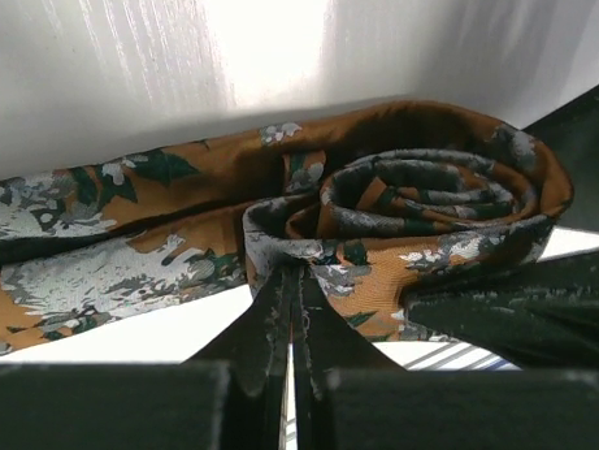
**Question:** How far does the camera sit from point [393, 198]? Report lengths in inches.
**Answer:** 5.8 in.

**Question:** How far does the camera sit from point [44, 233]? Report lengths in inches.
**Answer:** 5.2 in.

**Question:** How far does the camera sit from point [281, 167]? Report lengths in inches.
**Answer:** 6.2 in.

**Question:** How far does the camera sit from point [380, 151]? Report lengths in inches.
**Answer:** 6.7 in.

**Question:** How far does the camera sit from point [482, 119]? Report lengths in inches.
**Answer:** 6.4 in.

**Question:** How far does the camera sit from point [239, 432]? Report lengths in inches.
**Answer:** 1.6 in.

